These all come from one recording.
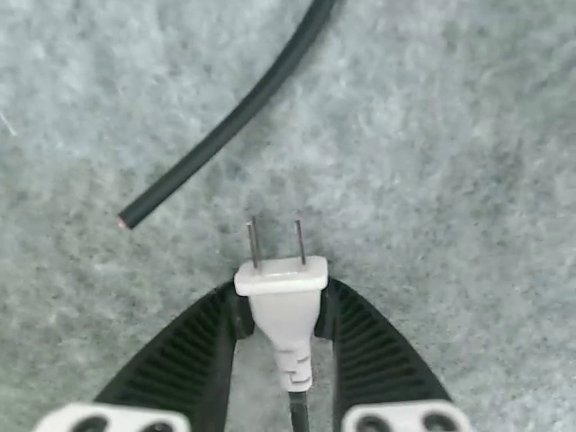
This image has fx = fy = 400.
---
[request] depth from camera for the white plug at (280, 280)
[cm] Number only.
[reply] 10.6
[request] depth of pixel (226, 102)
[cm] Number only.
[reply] 9.7
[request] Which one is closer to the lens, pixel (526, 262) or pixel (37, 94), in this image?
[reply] pixel (37, 94)
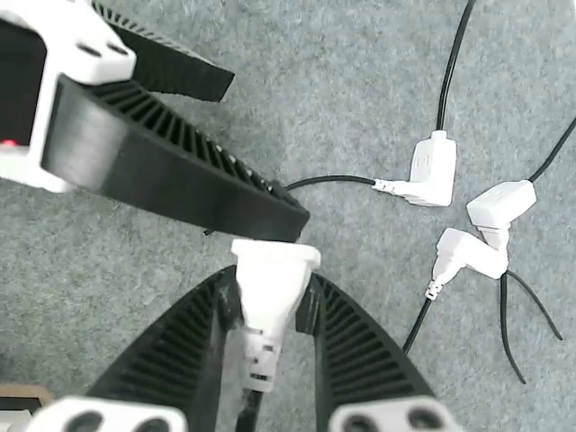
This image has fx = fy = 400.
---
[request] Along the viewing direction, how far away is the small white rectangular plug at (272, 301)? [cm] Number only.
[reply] 11.0
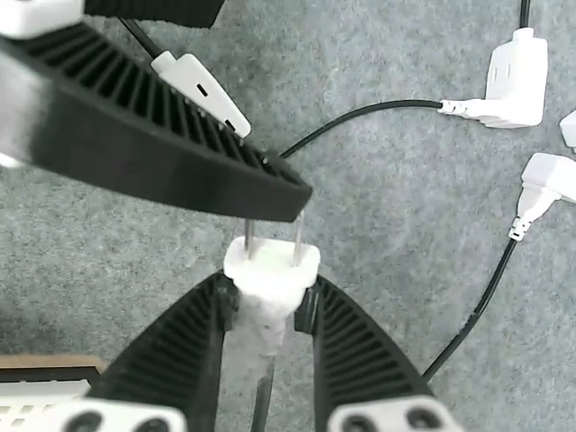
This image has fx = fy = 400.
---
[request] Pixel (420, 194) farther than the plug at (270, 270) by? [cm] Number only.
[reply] 15.5
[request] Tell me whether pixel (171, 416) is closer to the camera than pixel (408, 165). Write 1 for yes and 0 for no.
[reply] 1
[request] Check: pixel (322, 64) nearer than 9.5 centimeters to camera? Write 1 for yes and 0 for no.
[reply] 0
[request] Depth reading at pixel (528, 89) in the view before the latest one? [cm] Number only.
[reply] 36.6
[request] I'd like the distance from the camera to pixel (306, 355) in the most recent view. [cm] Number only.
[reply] 26.5
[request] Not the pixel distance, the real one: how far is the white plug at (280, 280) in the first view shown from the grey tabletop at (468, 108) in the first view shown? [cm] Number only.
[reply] 6.6
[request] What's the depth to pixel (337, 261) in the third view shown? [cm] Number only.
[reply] 26.0
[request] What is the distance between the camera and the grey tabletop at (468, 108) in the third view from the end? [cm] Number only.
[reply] 10.5
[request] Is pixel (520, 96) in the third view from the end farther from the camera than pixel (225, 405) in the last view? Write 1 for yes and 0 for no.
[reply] 0
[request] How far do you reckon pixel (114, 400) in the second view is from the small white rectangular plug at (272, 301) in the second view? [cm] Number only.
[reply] 4.6
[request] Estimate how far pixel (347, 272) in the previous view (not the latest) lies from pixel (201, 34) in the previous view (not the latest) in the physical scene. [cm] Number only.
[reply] 19.5
